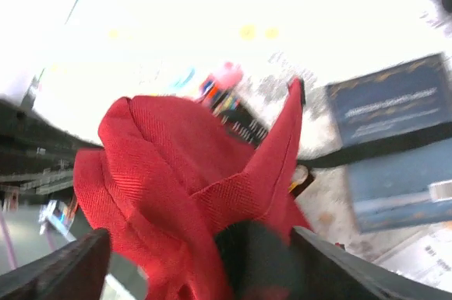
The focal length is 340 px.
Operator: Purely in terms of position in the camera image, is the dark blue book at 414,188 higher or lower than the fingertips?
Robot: In the camera image, the dark blue book at 414,188 appears higher than the fingertips.
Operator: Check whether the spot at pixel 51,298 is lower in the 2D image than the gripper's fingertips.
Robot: Yes.
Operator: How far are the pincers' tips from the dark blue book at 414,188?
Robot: Looks like 0.383 metres.
